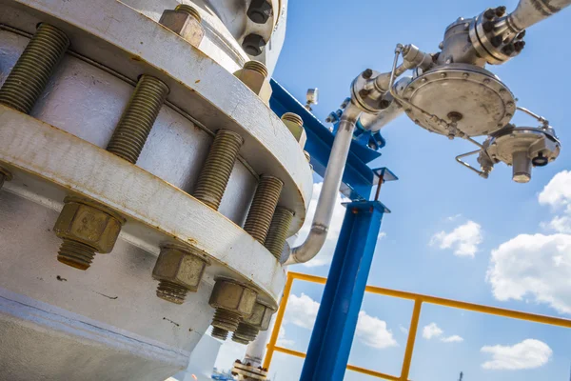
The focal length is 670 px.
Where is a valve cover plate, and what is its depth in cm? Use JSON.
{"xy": [461, 99], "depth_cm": 246.2}
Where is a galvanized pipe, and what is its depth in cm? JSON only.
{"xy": [327, 190], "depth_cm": 295.2}
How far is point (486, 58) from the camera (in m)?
2.483
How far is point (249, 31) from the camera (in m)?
1.848
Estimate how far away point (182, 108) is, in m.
1.521
